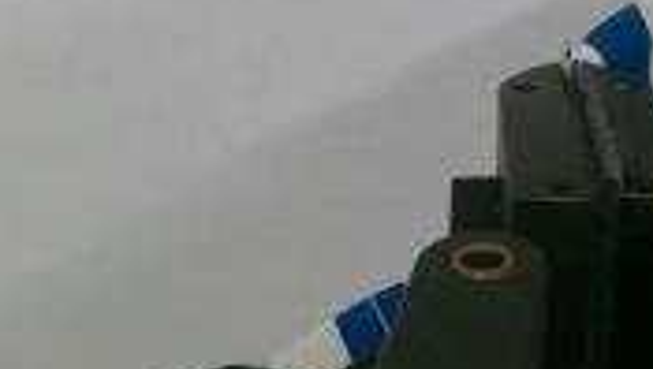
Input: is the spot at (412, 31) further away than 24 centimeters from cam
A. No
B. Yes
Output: A
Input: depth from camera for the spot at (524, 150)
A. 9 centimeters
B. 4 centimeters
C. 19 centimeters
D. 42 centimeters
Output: A
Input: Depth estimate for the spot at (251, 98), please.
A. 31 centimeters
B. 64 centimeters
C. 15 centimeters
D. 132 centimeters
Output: C
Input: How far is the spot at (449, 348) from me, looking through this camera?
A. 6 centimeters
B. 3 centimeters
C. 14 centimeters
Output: A
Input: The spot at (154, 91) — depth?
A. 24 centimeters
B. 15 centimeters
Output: B
